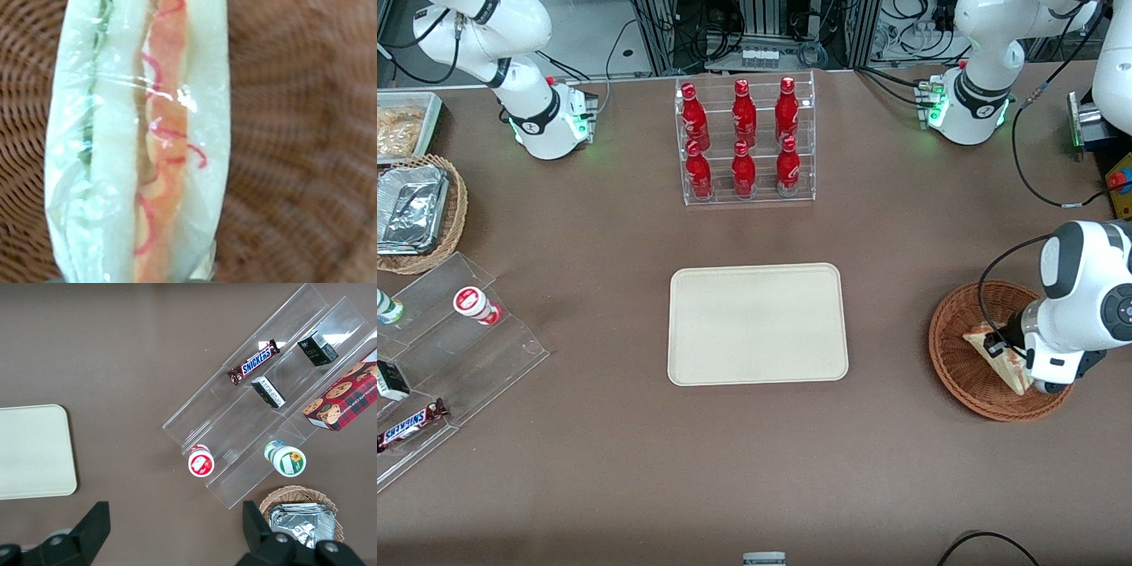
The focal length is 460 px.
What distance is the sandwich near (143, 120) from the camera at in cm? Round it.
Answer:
Estimated at 13 centimetres.
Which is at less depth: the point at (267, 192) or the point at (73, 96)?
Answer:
That would be the point at (73, 96).
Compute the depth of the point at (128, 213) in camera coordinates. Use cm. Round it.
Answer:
12 centimetres, roughly.
